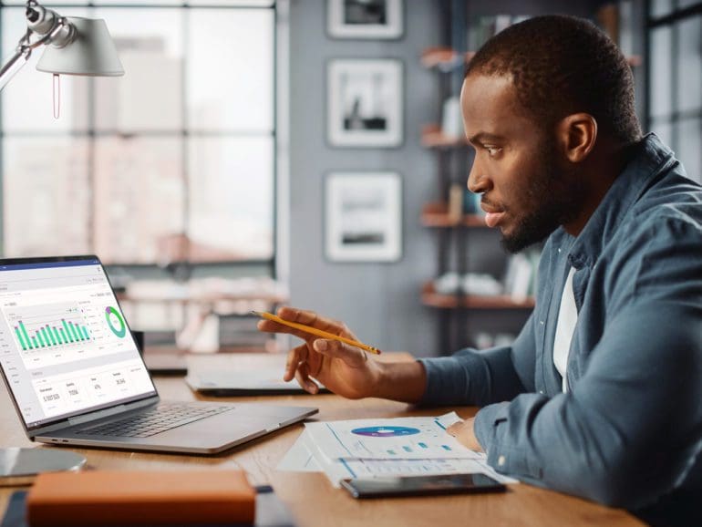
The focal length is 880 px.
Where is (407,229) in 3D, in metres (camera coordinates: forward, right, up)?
(5.24, 0.33, 0.20)

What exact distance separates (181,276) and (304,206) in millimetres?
1041

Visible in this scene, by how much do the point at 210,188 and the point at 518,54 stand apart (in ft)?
15.4

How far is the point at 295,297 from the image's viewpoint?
514cm

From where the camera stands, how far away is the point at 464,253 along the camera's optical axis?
4.91m

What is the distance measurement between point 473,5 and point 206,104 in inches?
71.2

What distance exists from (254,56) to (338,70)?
2.63 feet

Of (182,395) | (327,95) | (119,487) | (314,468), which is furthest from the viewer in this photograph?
(327,95)

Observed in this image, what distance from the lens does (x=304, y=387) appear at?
1.57 meters

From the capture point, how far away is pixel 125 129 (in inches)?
225

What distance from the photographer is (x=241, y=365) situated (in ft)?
6.76

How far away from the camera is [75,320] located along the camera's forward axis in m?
1.37

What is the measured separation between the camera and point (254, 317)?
4508mm

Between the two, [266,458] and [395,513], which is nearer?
[395,513]

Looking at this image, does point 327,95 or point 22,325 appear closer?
point 22,325

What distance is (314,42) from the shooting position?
516cm

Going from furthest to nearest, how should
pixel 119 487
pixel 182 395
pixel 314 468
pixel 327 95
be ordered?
pixel 327 95 → pixel 182 395 → pixel 314 468 → pixel 119 487

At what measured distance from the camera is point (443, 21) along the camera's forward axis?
5.21 m

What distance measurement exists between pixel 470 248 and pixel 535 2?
1.54 metres

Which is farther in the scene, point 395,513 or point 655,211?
point 655,211

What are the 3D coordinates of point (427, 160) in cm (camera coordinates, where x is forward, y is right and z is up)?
(521, 45, 61)

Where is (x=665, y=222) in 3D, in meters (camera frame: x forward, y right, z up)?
(1.13, 0.40, 0.05)

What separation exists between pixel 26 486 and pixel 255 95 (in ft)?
16.1
